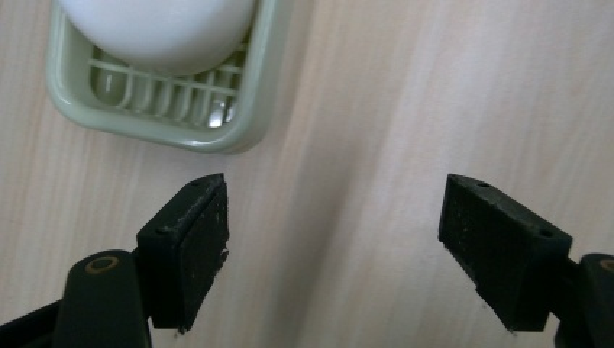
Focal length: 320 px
**Work out how far the spot at pixel [178, 274] is from the camera's viewpoint.**
~2.7in

**is there a pale green slatted soap dish here**
Yes

